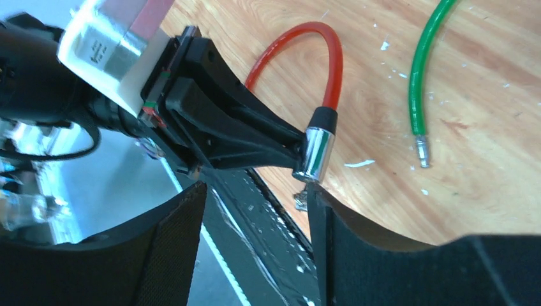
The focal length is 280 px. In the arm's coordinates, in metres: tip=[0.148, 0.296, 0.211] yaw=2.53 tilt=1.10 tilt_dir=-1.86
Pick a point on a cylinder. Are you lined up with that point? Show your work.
Cylinder: at (317, 153)
Spot straight below the gripper: (355, 188)
Error right in the image ≈ 0.007 m (measured parallel to the ground, though from here the point appears left of the landing spot)
Error up in the image ≈ 0.026 m
Image right, in the arm's axes = (cos(yaw), sin(yaw)) = (cos(2.53), sin(2.53)) = (-0.819, 0.574)
Image up, in the arm's axes = (-sin(yaw), cos(yaw)) = (-0.574, -0.819)
Move = error right * image right + error up * image up = 0.007 * (-0.819, 0.574) + 0.026 * (-0.574, -0.819) = (-0.021, -0.017) m
Target = tip + move = (0.148, 0.296) + (-0.021, -0.017) = (0.127, 0.279) m
Length of the move = sqrt((-0.021)^2 + (-0.017)^2) = 0.027 m
Lined up (within 0.02 m)? 0.027 >= 0.02, so no
